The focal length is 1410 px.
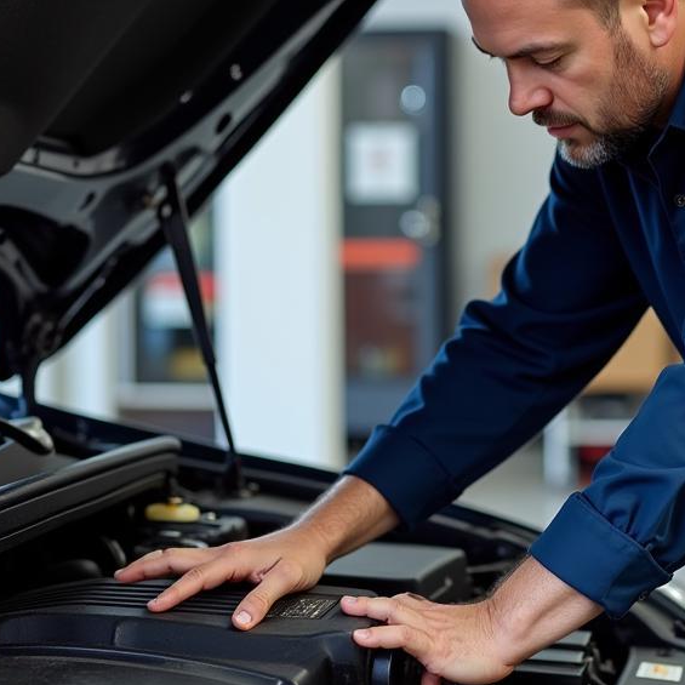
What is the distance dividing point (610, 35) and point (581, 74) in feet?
0.15

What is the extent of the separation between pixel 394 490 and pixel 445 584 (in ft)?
0.43

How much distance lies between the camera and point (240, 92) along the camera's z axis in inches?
74.9

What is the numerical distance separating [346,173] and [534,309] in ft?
18.2

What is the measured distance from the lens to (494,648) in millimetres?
1276

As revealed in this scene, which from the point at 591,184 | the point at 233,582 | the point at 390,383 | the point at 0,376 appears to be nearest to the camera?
the point at 233,582

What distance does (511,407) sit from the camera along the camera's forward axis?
1.79 metres

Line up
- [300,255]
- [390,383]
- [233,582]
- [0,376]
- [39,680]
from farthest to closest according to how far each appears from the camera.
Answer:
[390,383], [300,255], [0,376], [233,582], [39,680]

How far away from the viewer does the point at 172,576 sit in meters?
1.50

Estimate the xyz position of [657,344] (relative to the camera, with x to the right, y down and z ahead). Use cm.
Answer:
(144, 1, 637)

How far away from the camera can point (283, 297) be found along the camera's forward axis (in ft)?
16.0

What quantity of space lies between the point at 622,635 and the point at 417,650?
52cm

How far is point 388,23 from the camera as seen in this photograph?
24.3 feet

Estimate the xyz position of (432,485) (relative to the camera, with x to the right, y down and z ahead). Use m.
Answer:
(0.11, 0.18, 1.74)

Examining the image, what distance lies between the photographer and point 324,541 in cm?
160

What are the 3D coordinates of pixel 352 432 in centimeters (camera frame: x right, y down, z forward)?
(5, 46, 716)

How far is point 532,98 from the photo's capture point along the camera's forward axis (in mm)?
1449

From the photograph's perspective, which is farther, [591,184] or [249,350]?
[249,350]

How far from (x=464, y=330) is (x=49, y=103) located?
591 millimetres

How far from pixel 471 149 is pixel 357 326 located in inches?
45.0

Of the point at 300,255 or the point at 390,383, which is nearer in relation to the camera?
the point at 300,255

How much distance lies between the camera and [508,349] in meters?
1.82

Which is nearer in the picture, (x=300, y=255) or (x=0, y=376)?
(x=0, y=376)
